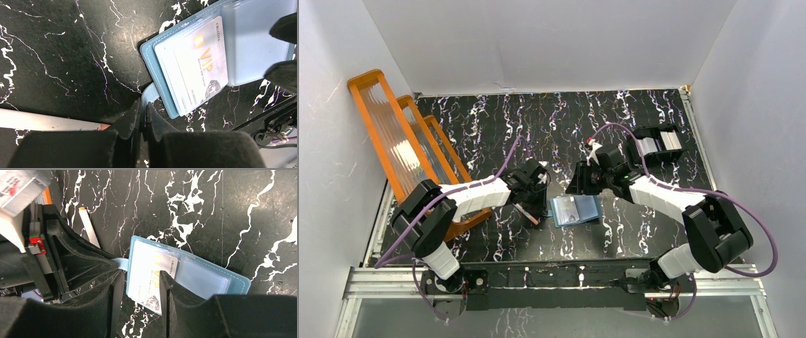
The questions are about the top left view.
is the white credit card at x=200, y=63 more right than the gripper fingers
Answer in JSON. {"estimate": true}
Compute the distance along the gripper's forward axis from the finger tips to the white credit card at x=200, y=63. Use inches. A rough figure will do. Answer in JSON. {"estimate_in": 1}
